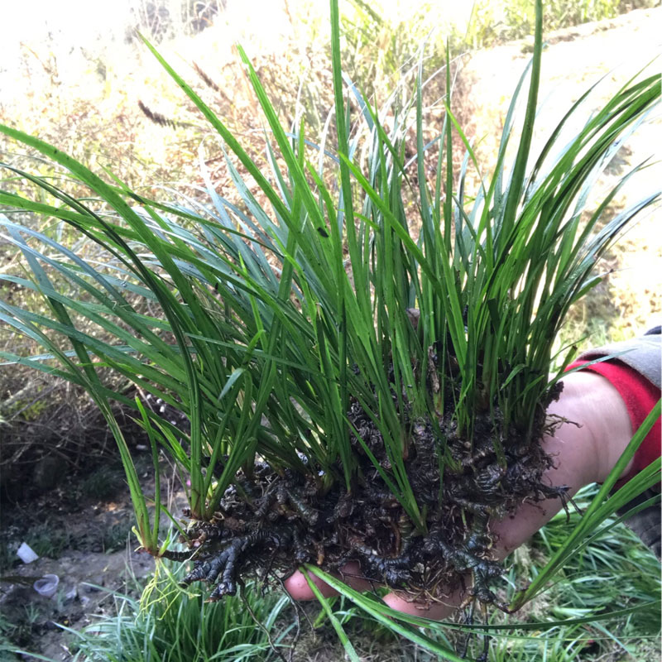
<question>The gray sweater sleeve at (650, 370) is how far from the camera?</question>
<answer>Approximately 423 mm</answer>
